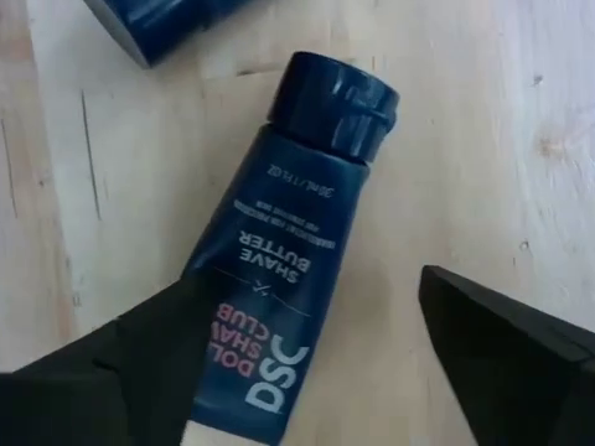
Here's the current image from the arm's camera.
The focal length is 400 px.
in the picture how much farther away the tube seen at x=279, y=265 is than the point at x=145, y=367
About 0.027 m
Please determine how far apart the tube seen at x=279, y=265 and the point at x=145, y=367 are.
About 0.037 m
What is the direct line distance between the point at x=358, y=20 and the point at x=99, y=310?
About 0.107 m
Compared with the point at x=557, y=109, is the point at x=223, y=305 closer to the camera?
Yes
